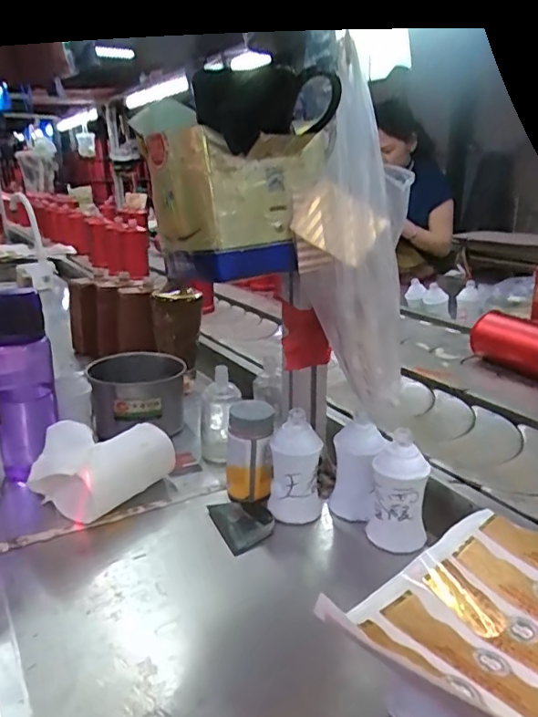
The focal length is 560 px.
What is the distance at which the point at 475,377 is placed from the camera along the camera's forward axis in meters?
0.94

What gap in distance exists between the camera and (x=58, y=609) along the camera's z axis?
47.9 cm

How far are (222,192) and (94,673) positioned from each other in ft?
1.30

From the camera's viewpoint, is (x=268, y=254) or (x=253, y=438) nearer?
(x=268, y=254)

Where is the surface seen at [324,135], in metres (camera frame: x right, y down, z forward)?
(0.055, -0.221, 0.551)

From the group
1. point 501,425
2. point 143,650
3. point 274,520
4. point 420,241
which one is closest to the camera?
point 143,650

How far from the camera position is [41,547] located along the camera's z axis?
0.56 metres

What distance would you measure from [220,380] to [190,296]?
0.967ft

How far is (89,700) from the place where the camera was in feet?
1.28

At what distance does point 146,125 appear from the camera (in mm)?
595

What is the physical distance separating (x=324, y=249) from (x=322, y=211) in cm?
3.6

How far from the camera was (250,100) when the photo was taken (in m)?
0.44

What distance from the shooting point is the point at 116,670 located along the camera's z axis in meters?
0.41

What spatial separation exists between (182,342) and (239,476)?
0.43 meters

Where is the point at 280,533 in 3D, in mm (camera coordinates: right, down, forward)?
(12, 183, 582)

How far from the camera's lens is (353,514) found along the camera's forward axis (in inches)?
23.90

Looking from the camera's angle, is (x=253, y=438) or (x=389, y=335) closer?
(x=389, y=335)

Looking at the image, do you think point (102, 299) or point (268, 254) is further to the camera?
point (102, 299)

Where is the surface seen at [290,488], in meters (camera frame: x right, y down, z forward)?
(0.023, 0.138, 0.591)

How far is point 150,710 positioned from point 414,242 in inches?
75.78

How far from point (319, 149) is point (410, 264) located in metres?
1.64

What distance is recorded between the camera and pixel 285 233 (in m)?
0.53

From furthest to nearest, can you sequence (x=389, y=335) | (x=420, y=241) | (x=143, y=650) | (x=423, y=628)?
(x=420, y=241) > (x=389, y=335) > (x=143, y=650) > (x=423, y=628)
